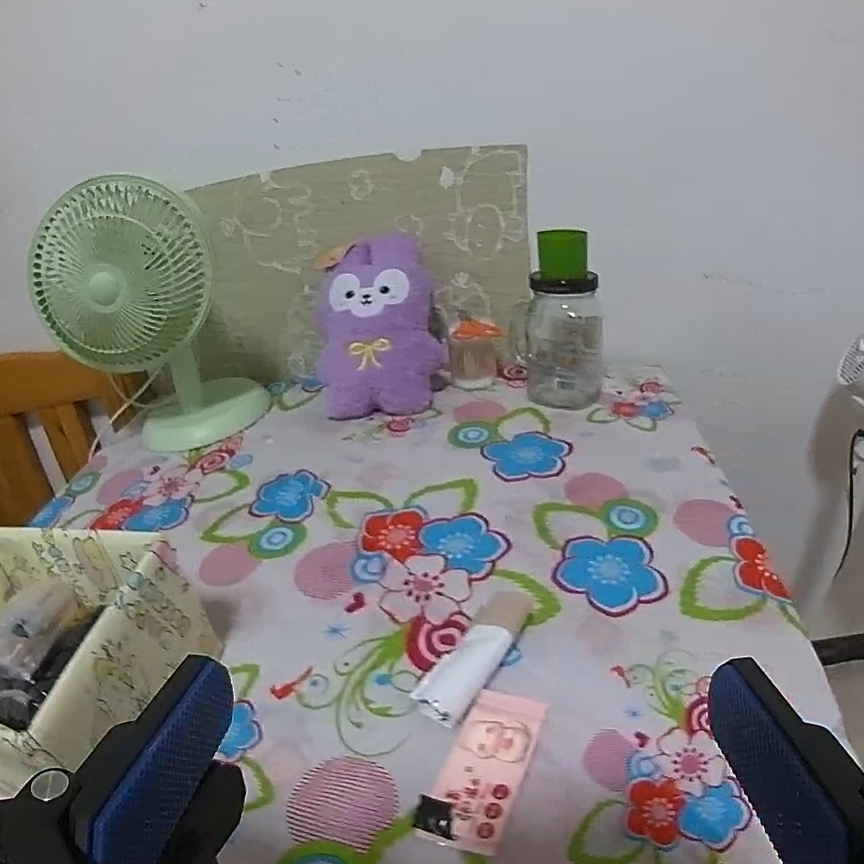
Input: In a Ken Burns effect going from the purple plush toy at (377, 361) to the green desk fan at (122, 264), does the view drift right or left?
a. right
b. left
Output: b
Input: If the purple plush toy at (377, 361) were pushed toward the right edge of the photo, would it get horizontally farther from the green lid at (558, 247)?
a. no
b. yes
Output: a
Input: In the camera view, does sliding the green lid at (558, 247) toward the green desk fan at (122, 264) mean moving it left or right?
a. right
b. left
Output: b
